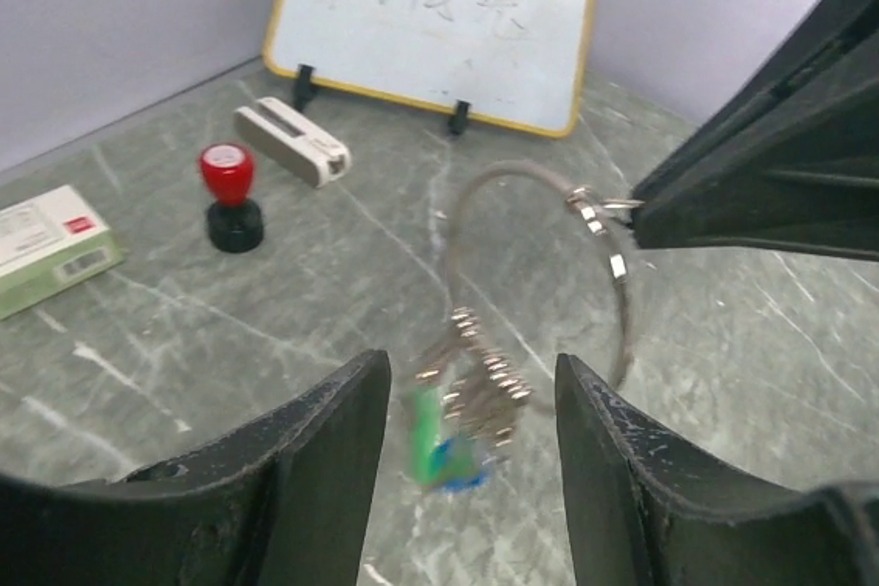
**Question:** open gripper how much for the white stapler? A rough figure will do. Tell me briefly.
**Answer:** Width-wise, the white stapler comes in at 0.04m.

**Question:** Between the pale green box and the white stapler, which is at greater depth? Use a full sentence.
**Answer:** Between the pale green box and the white stapler, the more distant from the lens is the white stapler.

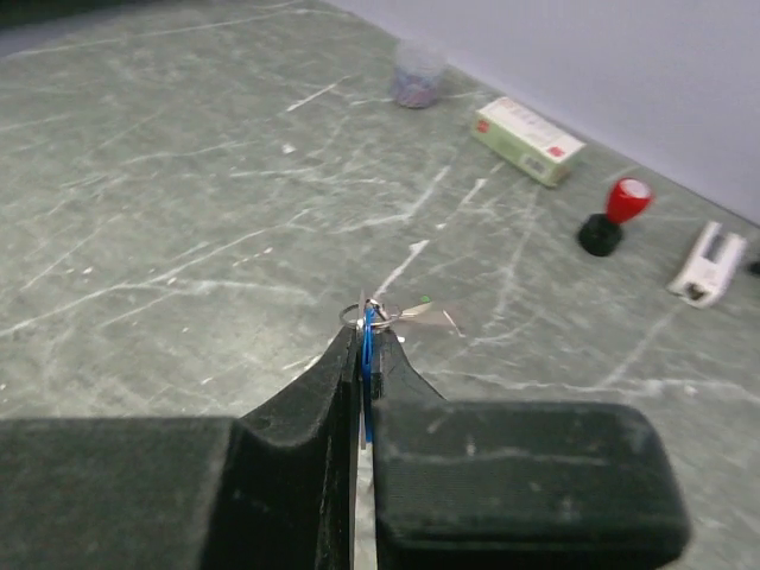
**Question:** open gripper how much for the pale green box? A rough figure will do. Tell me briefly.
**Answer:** Width-wise, the pale green box comes in at 0.06m.

